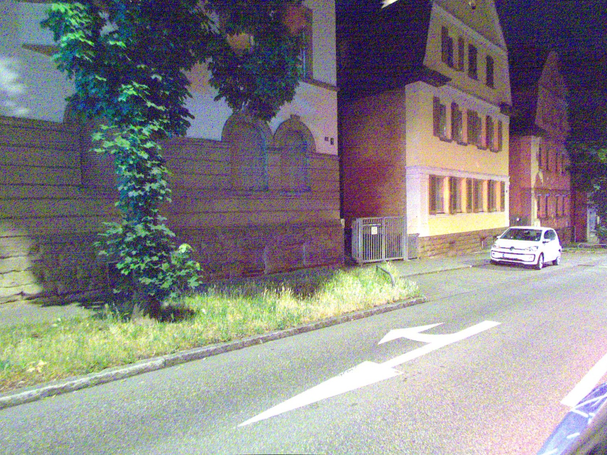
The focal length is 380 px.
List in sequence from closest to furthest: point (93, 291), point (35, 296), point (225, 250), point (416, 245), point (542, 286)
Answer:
point (35, 296) → point (93, 291) → point (225, 250) → point (542, 286) → point (416, 245)

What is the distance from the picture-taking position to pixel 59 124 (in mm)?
6363

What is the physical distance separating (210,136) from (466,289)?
687 centimetres

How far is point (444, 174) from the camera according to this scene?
53.7 ft

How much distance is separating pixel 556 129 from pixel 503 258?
58.3 ft

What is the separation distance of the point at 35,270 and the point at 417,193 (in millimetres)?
12811

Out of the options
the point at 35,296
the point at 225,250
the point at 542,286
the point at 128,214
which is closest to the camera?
the point at 128,214

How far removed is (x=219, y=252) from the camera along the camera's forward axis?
861 cm

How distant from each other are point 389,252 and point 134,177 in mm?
10493

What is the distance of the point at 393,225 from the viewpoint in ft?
52.1

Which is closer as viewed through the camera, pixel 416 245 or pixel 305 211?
pixel 305 211

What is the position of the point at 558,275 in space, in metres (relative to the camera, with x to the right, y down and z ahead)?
(7.49, 1.37, 11.62)

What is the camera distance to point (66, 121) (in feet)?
21.0

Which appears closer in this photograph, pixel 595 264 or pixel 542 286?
pixel 542 286

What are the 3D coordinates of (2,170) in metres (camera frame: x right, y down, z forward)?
(-4.90, -0.90, 5.82)

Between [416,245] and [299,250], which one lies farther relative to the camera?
[416,245]

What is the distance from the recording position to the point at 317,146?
35.8 feet

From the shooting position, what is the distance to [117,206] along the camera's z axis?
477 cm

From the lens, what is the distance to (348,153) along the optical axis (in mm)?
17385

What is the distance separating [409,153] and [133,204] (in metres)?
12.6

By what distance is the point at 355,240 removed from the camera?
1290cm

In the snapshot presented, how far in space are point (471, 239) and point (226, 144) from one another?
13.4 metres

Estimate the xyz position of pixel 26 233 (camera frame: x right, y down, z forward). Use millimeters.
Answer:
(-4675, 98, 6075)
